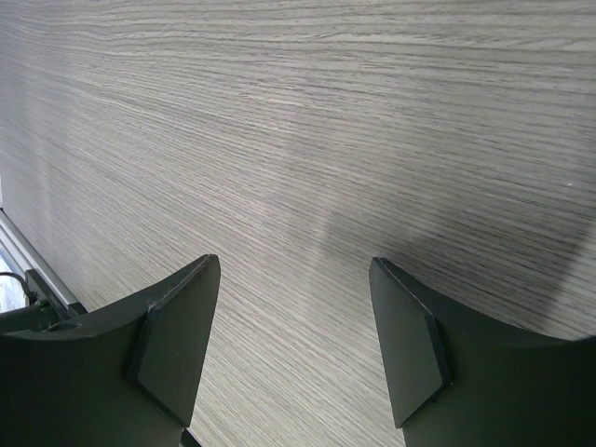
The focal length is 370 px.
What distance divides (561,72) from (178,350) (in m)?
0.137

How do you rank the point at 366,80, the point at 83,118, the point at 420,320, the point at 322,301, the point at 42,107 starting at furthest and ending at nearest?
the point at 42,107
the point at 83,118
the point at 322,301
the point at 366,80
the point at 420,320

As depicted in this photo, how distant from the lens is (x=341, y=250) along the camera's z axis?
6.47 inches

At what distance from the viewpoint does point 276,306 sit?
0.645ft

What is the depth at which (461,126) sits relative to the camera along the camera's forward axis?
12.5 cm

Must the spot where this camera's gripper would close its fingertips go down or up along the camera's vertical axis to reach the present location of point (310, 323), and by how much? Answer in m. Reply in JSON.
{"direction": "down", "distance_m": 0.032}

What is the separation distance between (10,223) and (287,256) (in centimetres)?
58.6

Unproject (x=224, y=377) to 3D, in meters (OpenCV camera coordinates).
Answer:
(-0.049, 0.101, 0.237)

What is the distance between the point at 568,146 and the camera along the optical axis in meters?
0.107

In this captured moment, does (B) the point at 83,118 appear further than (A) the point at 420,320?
Yes

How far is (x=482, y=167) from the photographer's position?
122 millimetres

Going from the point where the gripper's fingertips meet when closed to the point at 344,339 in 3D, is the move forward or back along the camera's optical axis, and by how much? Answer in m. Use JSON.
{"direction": "forward", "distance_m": 0.021}

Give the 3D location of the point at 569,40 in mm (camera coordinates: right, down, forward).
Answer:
(77, -52, 103)

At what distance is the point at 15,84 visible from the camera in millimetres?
448

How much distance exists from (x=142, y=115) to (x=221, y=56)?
9.5 cm

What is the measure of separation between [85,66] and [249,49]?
0.210m

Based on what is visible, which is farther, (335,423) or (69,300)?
(69,300)

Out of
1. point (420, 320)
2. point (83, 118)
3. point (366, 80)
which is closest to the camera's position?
point (420, 320)

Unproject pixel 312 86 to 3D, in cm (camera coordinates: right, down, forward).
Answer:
(0.6, -6.1, 16.2)

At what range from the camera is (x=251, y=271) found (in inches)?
8.08

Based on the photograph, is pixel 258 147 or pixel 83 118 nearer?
pixel 258 147

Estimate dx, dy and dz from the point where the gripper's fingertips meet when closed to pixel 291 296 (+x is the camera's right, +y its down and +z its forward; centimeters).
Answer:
(-0.1, 2.0, 3.9)

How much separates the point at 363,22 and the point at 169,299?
125 mm

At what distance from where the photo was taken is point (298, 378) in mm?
193

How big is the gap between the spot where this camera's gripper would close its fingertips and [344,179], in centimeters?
4.4

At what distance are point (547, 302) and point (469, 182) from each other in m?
0.046

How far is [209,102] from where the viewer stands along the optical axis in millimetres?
210
